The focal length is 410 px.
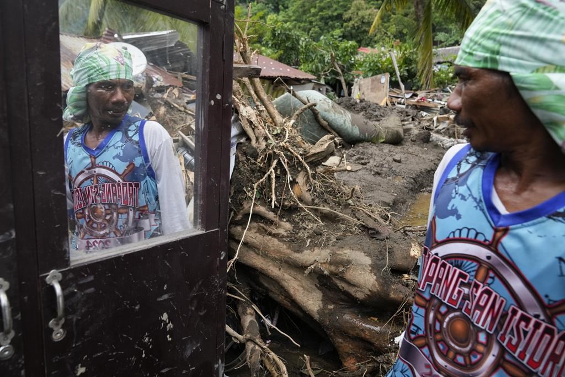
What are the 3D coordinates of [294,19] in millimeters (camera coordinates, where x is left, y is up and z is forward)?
(-967, 13812, 33688)

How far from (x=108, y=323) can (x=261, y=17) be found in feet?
81.7

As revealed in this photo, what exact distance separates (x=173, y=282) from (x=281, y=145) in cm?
167

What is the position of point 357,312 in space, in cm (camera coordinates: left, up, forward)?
(-50, -83, 278)

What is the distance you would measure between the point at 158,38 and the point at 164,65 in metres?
0.11

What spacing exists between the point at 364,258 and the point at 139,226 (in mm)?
1564

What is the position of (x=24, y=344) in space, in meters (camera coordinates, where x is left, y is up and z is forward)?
(0.80, -0.48, 1.28)

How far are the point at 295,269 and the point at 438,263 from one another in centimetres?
193

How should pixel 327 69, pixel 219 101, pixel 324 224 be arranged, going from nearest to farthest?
pixel 219 101 → pixel 324 224 → pixel 327 69

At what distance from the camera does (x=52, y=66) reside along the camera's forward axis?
1233 mm

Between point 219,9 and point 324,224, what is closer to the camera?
point 219,9

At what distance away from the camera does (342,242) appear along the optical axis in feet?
9.77

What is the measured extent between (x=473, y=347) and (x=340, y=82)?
19.6 meters

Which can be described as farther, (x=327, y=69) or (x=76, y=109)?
(x=327, y=69)

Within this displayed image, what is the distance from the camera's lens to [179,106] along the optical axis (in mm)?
1779

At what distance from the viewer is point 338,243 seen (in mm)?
2975

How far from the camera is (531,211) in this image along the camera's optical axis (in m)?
0.96

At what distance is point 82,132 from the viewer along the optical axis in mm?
1634

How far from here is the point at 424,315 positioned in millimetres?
1192

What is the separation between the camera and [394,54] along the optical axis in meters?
18.9

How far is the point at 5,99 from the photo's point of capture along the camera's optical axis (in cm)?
114

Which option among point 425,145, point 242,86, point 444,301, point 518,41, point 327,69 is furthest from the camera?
point 327,69

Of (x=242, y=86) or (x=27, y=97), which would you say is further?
(x=242, y=86)
